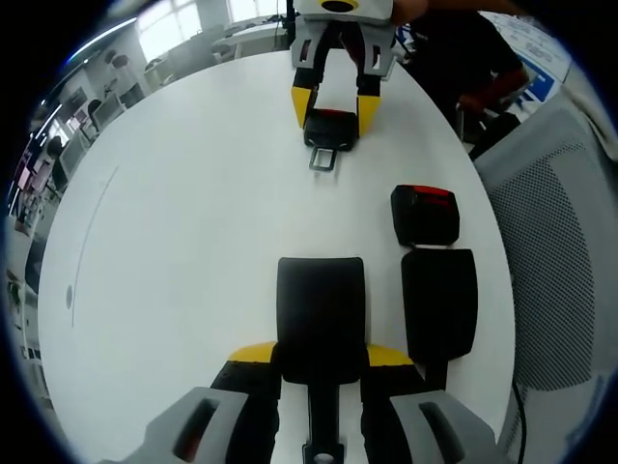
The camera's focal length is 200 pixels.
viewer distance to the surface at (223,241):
14.8cm
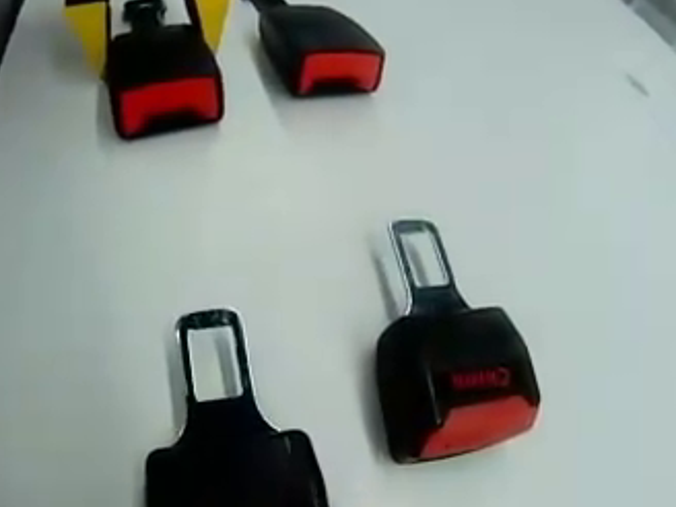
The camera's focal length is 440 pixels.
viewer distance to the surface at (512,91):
31.3cm
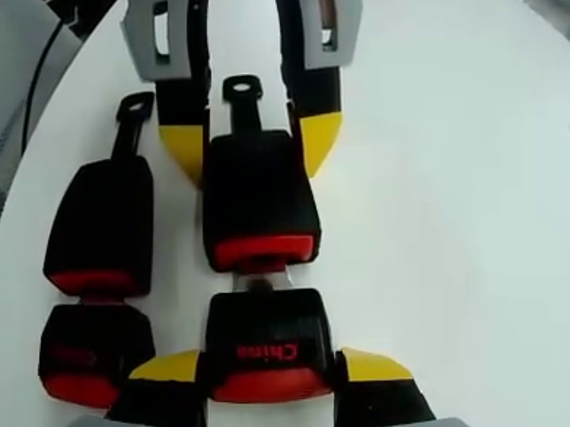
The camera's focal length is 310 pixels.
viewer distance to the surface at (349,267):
16.0cm
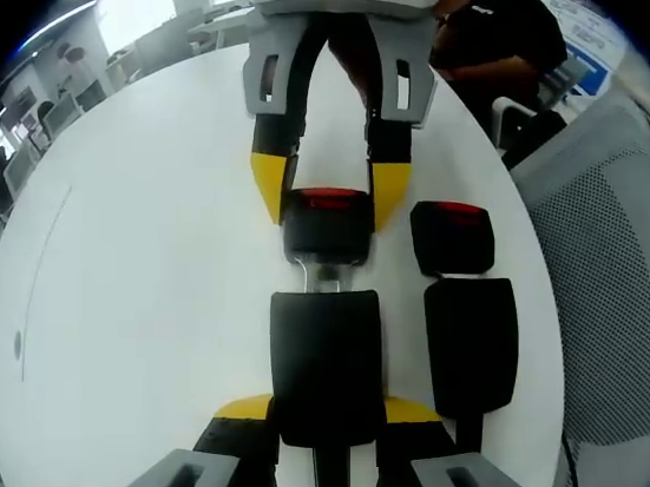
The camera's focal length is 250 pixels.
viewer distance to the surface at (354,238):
13.6cm
